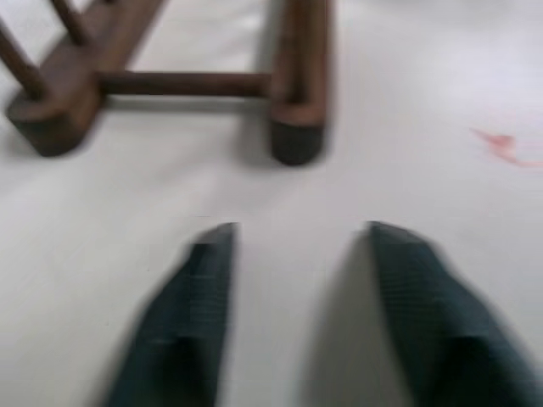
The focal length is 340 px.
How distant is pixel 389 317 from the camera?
0.275ft

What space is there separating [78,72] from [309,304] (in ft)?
0.380

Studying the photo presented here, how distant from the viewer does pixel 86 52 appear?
13.0 cm

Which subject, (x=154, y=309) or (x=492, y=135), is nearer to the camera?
(x=154, y=309)

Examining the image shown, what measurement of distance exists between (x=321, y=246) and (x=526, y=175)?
0.231 ft

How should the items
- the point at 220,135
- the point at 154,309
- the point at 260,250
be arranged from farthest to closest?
the point at 220,135, the point at 260,250, the point at 154,309

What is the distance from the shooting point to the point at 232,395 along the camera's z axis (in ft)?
0.248

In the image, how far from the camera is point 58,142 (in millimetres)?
116

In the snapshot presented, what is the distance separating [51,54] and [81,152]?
0.153 feet

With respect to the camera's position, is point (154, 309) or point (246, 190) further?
point (246, 190)

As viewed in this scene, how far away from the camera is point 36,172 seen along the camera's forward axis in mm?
112

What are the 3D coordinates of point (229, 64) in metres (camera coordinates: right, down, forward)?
(-0.018, -0.061, 0.144)

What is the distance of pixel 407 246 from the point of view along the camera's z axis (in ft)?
0.285

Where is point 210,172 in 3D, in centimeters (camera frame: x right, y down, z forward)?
(-2.0, -1.1, 11.1)

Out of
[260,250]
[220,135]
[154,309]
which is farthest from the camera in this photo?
[220,135]

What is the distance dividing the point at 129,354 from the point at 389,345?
0.058 m

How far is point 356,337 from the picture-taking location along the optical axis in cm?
8.2

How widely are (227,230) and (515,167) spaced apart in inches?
3.71

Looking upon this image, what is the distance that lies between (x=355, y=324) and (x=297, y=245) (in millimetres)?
26

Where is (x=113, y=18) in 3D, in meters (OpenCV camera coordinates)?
(-0.070, -0.083, 0.146)

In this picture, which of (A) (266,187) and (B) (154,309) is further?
(A) (266,187)

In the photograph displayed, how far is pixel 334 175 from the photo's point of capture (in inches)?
4.25

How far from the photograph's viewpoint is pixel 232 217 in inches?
4.00
